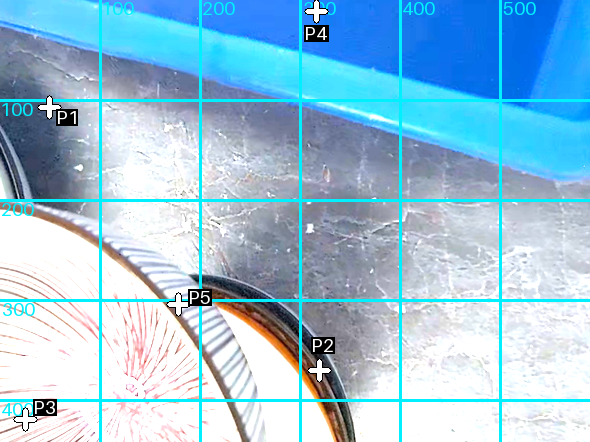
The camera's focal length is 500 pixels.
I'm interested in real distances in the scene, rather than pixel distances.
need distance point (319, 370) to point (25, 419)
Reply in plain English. Best guess: 9.1 centimetres.
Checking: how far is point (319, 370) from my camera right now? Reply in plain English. That's 17.0 centimetres.
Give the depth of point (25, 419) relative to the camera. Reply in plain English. Approximately 13.8 centimetres.
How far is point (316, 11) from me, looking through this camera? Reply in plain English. Roughly 22.2 centimetres.
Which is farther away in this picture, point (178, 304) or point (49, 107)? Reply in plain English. It would be point (49, 107).
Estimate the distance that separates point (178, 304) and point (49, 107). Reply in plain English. I get 22.8 centimetres.
